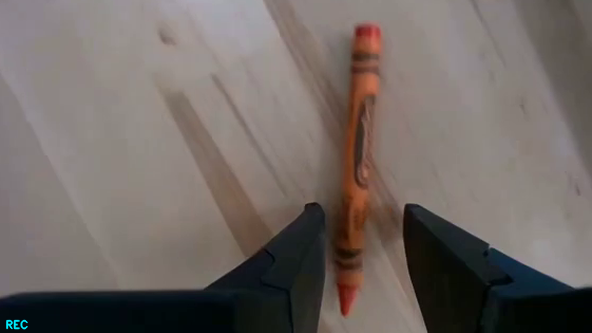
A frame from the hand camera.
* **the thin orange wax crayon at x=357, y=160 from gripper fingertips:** 19 mm
